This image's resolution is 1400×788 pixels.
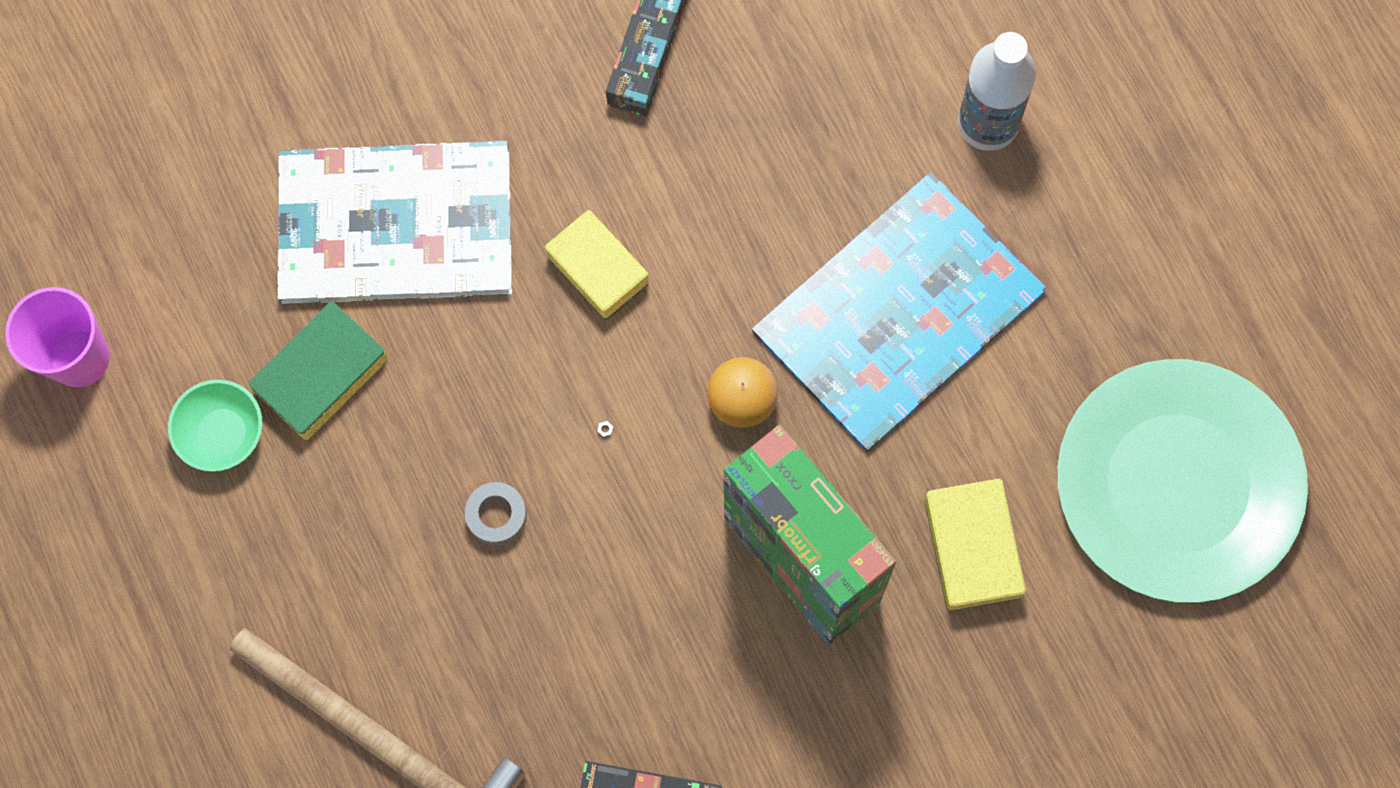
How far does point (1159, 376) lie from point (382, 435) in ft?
2.464

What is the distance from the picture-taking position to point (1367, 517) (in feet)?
6.974

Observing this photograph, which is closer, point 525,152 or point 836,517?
point 836,517

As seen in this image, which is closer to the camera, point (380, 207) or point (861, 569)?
point (861, 569)

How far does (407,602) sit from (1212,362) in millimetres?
809

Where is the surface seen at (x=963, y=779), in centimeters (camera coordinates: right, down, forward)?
(24.4, 35.7, 206.8)

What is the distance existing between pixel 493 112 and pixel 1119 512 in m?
0.734

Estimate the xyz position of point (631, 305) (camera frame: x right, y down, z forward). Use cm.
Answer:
(-6.7, -8.7, 219.0)

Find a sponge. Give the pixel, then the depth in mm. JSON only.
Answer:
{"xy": [974, 545], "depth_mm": 2090}

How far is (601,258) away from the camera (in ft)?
7.108

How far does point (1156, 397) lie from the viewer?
2148 millimetres

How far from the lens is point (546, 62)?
225.7 centimetres

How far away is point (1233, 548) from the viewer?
2112mm

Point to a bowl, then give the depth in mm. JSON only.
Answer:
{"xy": [215, 425], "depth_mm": 2161}

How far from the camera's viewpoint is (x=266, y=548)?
213.4cm

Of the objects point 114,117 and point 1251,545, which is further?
point 114,117

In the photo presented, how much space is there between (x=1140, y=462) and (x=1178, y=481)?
4.0 cm

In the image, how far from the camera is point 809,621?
2.102m

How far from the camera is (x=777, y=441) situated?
1927mm
